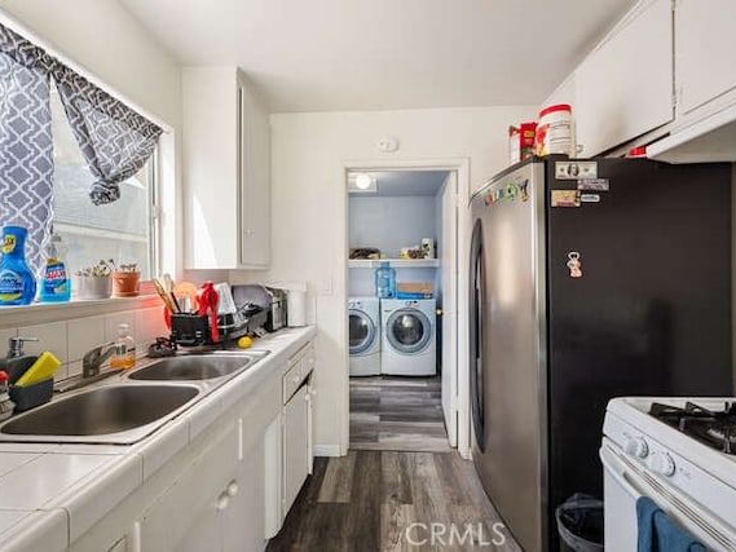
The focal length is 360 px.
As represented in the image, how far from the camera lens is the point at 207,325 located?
5.33 feet

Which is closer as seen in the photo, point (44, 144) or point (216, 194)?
point (44, 144)

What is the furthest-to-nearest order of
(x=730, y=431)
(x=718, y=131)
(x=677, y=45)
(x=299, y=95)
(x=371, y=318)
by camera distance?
(x=371, y=318) > (x=299, y=95) > (x=677, y=45) > (x=718, y=131) > (x=730, y=431)

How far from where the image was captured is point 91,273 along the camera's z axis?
1377 millimetres

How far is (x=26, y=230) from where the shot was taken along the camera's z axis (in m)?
1.13

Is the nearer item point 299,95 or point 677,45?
point 677,45

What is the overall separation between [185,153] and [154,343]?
1.03 meters

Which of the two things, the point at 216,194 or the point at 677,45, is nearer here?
the point at 677,45

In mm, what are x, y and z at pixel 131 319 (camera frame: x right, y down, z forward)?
(-1014, 189, 1552)

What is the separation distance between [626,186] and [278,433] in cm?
173

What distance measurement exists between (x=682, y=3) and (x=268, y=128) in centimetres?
212

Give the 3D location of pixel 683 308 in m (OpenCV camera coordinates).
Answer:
(1.17, 0.12, 1.34)

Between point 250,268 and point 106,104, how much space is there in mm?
1029

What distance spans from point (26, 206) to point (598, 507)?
2.22 metres

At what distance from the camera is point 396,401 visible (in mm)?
3546

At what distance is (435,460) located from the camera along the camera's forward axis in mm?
2415

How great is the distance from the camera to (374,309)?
14.2ft

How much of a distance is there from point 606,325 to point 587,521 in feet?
2.34

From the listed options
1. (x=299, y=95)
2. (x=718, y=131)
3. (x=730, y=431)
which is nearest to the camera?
(x=730, y=431)

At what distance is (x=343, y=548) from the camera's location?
1.64m

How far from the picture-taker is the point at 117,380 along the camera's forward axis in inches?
49.0

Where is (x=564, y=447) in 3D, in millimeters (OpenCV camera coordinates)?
(739, 647, 1360)

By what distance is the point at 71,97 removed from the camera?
133 cm
